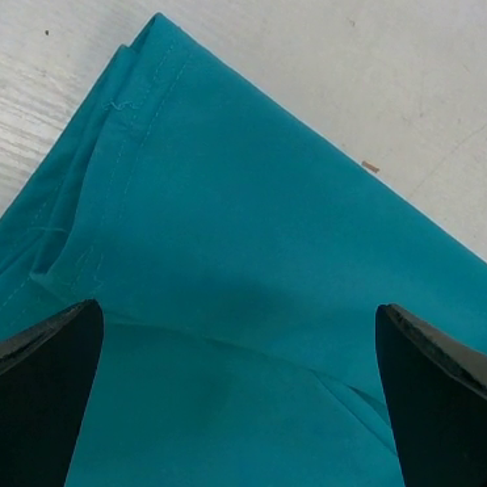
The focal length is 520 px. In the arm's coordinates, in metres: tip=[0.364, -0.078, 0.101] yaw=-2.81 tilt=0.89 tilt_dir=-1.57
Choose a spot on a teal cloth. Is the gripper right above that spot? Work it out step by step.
Teal cloth: pixel (238, 252)
Going straight down, the gripper lands at: (182, 282)
Gap right in the image ~ 0.024 m
Gap up in the image ~ 0.013 m
Image right, in the arm's axes = (cos(yaw), sin(yaw)) = (cos(-2.81), sin(-2.81)) = (-0.946, -0.326)
Image up, in the arm's axes = (-sin(yaw), cos(yaw)) = (0.326, -0.946)
Move = gap right * image right + gap up * image up = 0.024 * (-0.946, -0.326) + 0.013 * (0.326, -0.946) = (-0.018, -0.020) m
Goal = tip + move = (0.364, -0.078) + (-0.018, -0.020) = (0.346, -0.098) m
Length of the move = sqrt((-0.018)**2 + (-0.020)**2) = 0.027 m
Lined up (within 0.02 m)? 0.027 >= 0.02, so no
